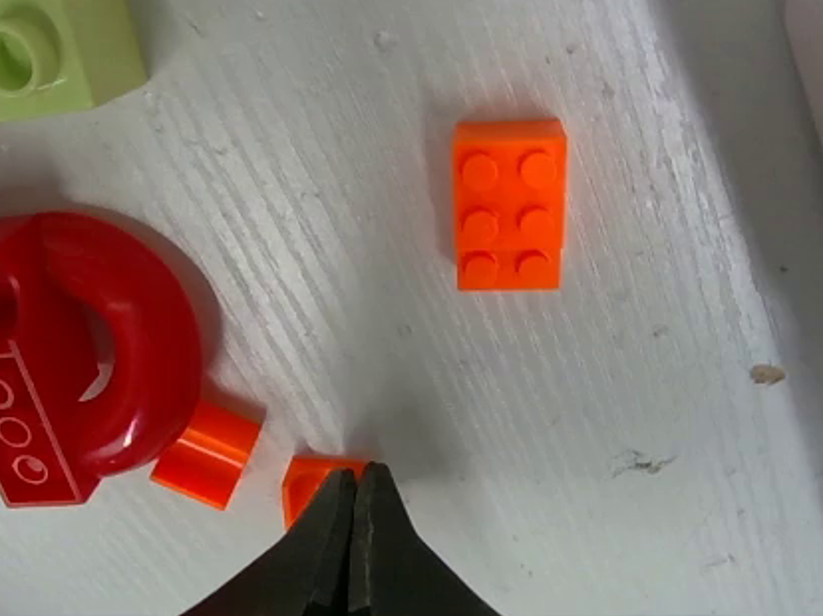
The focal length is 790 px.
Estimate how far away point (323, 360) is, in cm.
14.2
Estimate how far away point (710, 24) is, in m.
0.107
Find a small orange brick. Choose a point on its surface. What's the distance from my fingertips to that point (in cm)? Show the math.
Where the fingertips would meet: pixel (362, 483), depth ~ 14.9 cm
Small orange brick: pixel (511, 161), depth ~ 10.8 cm
Ahead = object depth - fingertip depth = 10.8 - 14.9 = -4.1 cm
Right of the fingertips ~ 2.2 cm
Down from the fingertips ~ -4.9 cm
Straight-line distance = sqrt(ahead**2 + right**2 + down**2) = sqrt((-4.1)**2 + 2.2**2 + (-4.9)**2) = 6.8 cm
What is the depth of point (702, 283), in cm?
12.7
